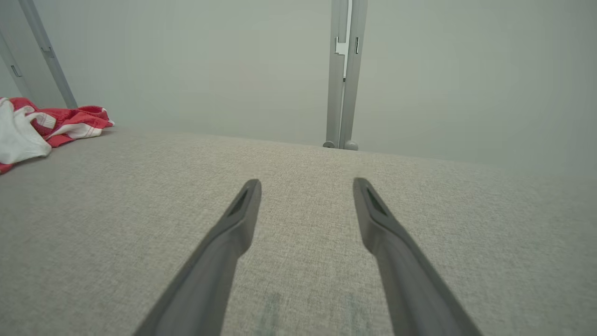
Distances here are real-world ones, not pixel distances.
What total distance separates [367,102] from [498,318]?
493mm

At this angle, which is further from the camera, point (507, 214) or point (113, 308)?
point (507, 214)

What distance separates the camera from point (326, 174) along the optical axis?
0.863 ft

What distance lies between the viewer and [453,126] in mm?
518

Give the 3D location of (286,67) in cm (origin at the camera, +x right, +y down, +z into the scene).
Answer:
(-2.8, -23.8, 54.6)

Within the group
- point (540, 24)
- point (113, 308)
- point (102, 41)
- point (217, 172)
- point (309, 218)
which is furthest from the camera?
point (102, 41)

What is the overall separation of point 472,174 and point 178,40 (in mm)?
682

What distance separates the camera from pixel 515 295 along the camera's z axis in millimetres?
140

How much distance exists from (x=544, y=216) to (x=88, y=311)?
1.208 ft

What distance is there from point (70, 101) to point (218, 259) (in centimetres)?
106.1

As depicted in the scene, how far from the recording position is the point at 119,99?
718 millimetres

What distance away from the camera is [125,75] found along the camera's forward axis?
66.6 cm

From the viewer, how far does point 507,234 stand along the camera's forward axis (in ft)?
0.606

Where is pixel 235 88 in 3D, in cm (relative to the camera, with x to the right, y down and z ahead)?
(-16.5, -20.8, 60.3)

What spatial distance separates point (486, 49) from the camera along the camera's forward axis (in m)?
0.432

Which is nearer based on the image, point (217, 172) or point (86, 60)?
point (217, 172)

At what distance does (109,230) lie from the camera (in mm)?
188
